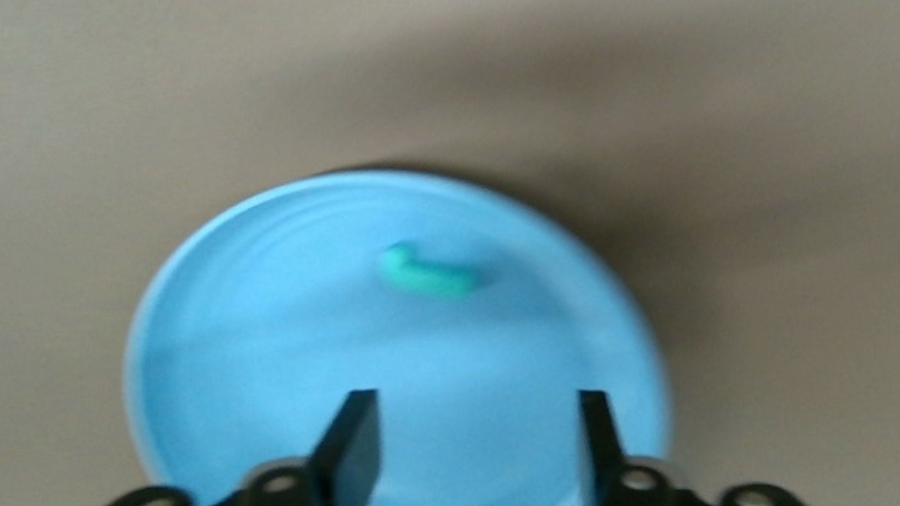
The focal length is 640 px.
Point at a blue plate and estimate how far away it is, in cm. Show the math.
Location: (421, 288)
Opposite edges: (126, 370), (660, 370)
Apparent span = 660 - 126 = 534 px
Real span ~ 19.3 cm
Distance = focal length * real span / apparent span = 640 * 19.3 / 534 = 23.1 cm
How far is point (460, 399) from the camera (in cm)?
25.3
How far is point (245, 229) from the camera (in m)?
0.223
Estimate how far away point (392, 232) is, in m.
0.231
